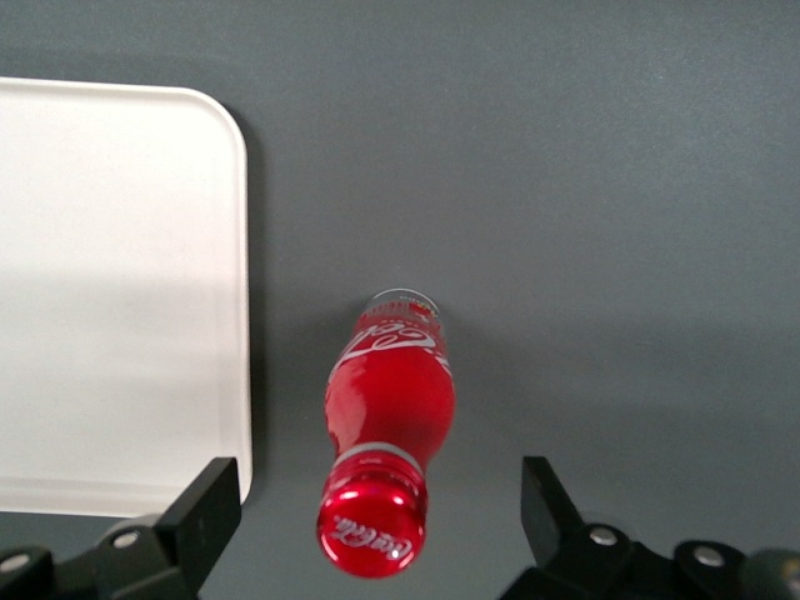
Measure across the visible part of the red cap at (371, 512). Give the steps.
Physical span: about 2.8 cm
Opposite edges: (320, 509), (424, 517)
Span in pixels = sqrt((424 - 320)^2 + (517 - 509)^2) = 104 px
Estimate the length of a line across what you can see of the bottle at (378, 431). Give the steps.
Physical span: about 4.3 cm
Opposite edges: (326, 421), (440, 444)
Span in pixels = sqrt((440 - 326)^2 + (444 - 421)^2) = 116 px
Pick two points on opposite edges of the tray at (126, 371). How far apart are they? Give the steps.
Physical span: about 26.5 cm
Opposite edges: (125, 85), (125, 515)
Span in pixels = 515 - 85 = 430 px
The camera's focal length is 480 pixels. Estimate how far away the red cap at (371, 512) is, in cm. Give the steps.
Distance = focal length * physical span / span in pixels = 480 * 2.8 / 104 = 12.9 cm
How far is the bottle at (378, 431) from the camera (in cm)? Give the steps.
Distance = focal length * physical span / span in pixels = 480 * 4.3 / 116 = 17.8 cm
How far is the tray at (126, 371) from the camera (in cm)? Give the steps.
Distance = focal length * physical span / span in pixels = 480 * 26.5 / 430 = 29.6 cm
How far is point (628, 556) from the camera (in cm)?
8.9
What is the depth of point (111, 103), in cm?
26.4
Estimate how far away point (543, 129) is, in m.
0.268
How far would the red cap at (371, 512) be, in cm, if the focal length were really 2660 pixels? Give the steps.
Distance = focal length * physical span / span in pixels = 2660 * 2.8 / 104 = 71.6 cm
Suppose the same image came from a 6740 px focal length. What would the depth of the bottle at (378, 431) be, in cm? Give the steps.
Distance = focal length * physical span / span in pixels = 6740 * 4.3 / 116 = 249.8 cm
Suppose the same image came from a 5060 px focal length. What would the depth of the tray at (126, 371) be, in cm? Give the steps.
Distance = focal length * physical span / span in pixels = 5060 * 26.5 / 430 = 311.8 cm
